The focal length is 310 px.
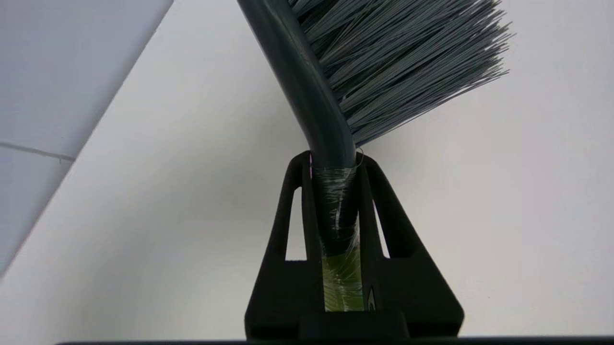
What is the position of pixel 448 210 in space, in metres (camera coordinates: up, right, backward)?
(-0.027, 0.110, -0.248)

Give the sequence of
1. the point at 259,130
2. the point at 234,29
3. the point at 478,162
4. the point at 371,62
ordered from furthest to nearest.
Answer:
the point at 234,29 > the point at 259,130 > the point at 478,162 > the point at 371,62

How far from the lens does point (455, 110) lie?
0.259 metres

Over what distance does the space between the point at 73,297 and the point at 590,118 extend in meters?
0.481

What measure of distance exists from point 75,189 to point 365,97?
34.2 cm

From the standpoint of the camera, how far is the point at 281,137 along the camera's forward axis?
0.286 meters

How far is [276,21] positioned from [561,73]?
0.869 ft

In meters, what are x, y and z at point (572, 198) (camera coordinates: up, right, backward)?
(-0.017, 0.198, -0.232)

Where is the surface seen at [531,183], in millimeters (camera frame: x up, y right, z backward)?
(-5, 172, -239)

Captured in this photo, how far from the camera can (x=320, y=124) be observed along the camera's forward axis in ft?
0.332

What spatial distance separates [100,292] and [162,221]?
0.295 ft

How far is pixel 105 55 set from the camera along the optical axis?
312 millimetres

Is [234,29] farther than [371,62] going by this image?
Yes

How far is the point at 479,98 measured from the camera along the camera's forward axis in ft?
0.844

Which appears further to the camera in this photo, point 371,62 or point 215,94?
point 215,94

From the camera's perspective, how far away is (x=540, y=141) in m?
0.243

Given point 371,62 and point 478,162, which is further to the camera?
point 478,162

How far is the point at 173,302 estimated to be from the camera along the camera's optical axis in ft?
0.914

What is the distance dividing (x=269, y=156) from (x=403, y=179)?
12.0cm

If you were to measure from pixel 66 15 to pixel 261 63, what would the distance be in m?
0.169

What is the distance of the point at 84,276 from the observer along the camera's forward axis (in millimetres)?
300

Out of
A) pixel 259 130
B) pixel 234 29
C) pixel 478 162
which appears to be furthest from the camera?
pixel 234 29

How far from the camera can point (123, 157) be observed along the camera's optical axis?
1.038 feet
